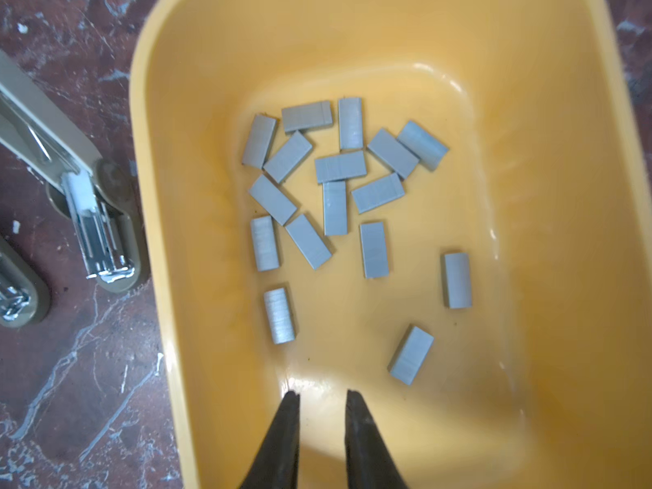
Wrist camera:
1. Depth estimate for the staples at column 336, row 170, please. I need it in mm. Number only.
151
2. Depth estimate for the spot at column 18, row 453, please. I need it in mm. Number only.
154
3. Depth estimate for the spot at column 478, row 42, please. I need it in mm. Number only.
132
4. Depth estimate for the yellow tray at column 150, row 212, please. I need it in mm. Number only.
93
